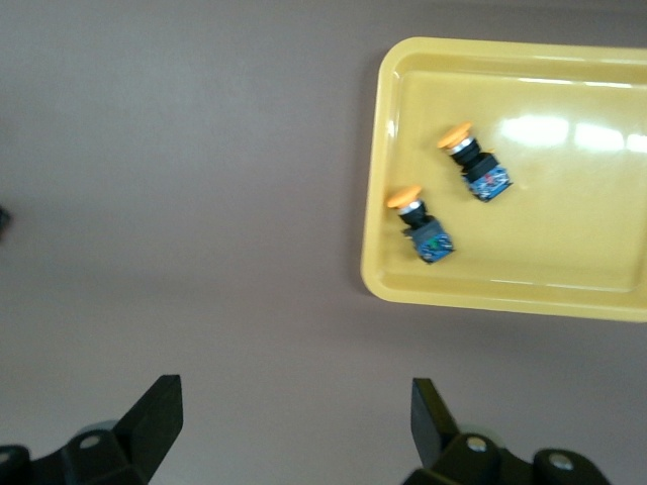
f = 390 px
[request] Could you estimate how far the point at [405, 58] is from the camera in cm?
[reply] It's roughly 37.6 cm from the lens.
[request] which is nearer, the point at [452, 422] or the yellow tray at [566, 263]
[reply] The point at [452, 422] is closer to the camera.
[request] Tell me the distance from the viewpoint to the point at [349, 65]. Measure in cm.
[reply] Estimated at 40.4 cm.
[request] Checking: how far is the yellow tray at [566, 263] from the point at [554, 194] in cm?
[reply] About 7.9 cm.
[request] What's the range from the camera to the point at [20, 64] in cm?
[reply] Estimated at 42.3 cm.
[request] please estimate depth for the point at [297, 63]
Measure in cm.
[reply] It's roughly 40.7 cm from the lens.
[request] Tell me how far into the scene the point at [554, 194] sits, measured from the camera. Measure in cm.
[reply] 41.7 cm.
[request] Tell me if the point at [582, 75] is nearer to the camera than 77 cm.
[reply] yep
